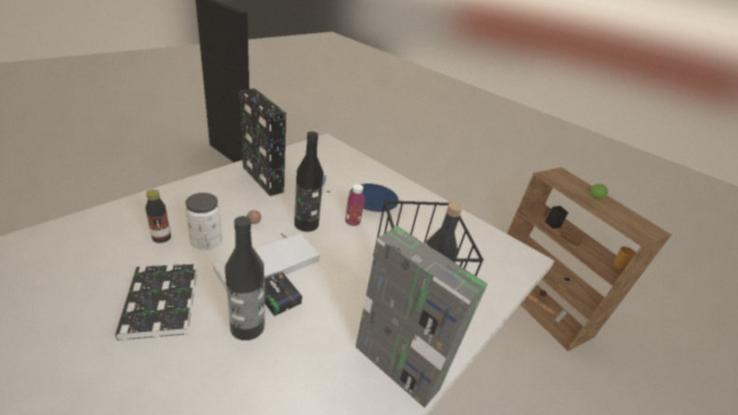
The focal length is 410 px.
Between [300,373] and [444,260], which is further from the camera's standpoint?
[300,373]

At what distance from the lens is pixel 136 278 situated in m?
0.95

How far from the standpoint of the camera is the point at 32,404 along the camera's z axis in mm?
709

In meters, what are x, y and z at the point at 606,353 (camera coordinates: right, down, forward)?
(1.197, 0.735, 2.043)

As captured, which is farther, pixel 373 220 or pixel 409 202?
pixel 373 220

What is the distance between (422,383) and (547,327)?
5.220 feet

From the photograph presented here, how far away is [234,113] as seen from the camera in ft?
9.02

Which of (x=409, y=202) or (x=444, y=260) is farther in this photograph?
(x=409, y=202)

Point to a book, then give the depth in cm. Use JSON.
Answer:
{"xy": [158, 302], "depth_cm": 90.0}

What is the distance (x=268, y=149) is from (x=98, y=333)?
64.7 centimetres

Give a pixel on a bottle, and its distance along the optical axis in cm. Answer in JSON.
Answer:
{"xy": [355, 206], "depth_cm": 122.0}

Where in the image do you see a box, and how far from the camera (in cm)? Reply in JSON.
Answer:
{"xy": [416, 313], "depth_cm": 72.4}

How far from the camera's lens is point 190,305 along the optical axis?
91.9 cm

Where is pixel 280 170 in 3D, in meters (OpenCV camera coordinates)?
(-0.282, -0.117, 1.298)

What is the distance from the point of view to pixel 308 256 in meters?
1.09

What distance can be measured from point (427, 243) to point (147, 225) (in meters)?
0.78

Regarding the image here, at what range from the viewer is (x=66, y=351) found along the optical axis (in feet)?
2.62

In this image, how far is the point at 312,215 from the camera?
1.18 metres

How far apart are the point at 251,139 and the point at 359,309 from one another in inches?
26.47

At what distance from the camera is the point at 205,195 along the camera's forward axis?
1.05 meters
